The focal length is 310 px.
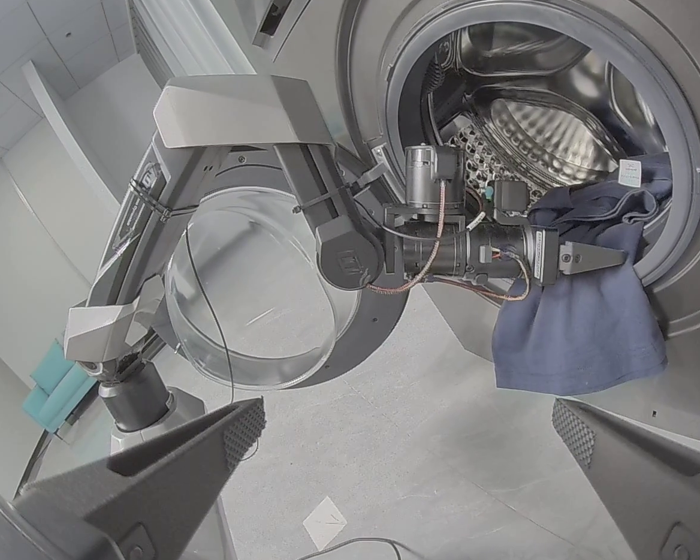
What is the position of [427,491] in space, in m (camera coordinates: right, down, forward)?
(0.133, 0.412, 0.531)

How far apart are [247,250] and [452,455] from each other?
20.78 inches

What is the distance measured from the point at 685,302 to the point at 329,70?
1.466 feet

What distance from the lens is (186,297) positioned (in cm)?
46.3

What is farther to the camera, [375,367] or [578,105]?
[375,367]

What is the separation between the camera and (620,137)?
1.082ft

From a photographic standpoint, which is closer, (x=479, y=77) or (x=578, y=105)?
(x=578, y=105)

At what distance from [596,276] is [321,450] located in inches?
29.49

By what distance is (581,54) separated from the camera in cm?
29.1

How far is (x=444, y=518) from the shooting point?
1.548 feet

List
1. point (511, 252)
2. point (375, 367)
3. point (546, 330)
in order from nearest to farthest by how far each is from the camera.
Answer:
point (511, 252) < point (546, 330) < point (375, 367)

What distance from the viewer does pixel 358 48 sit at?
0.272m

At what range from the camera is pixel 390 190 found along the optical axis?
0.421 m

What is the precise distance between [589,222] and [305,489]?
816 mm

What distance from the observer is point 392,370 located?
2.728ft

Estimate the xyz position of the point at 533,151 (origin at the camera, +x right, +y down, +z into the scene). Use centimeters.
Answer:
(34.7, -24.3, 49.7)

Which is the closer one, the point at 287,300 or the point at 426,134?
the point at 426,134

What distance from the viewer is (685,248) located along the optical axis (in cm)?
15.3

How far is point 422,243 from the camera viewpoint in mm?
266

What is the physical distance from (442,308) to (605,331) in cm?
37.4

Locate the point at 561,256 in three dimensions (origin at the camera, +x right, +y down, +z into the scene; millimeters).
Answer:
(181, -17, 229)

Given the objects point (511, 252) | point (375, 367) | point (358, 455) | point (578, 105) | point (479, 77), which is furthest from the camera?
point (375, 367)
